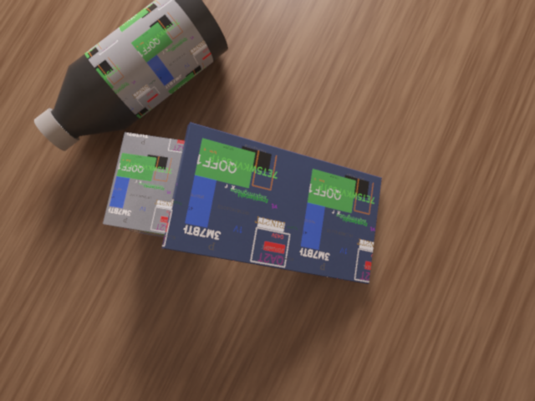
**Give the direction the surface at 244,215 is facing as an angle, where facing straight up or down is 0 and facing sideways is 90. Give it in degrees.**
27°

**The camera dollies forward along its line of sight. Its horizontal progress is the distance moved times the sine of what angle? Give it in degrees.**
11°

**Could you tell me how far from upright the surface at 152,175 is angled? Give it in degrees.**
90°

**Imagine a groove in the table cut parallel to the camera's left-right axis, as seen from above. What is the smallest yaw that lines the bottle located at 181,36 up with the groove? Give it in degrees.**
39°

